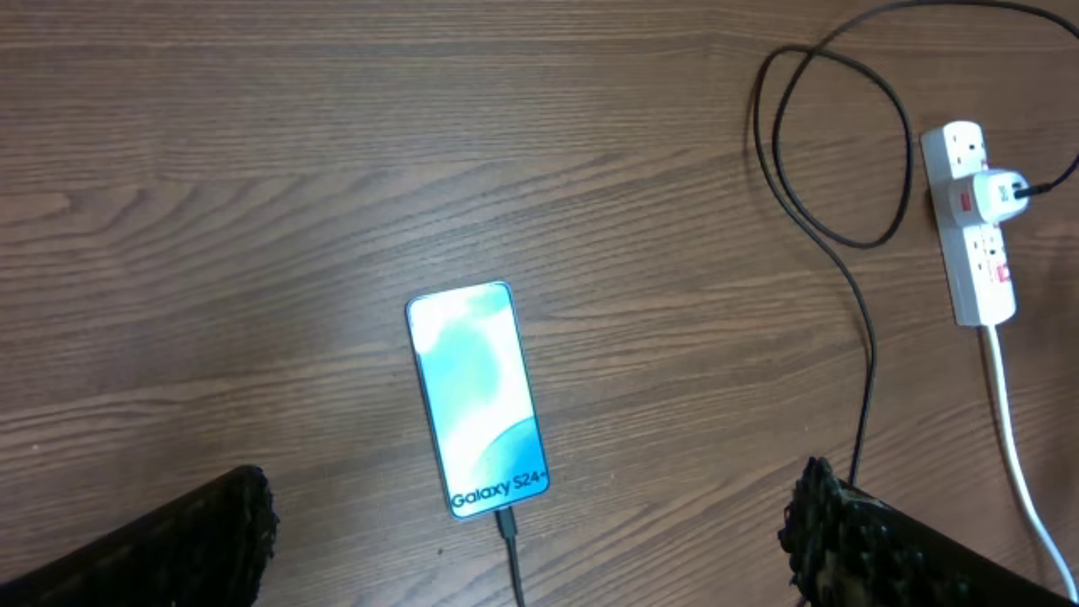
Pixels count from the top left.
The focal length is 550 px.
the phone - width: 7.2 centimetres
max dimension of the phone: 15.7 centimetres
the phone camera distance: 38.9 centimetres
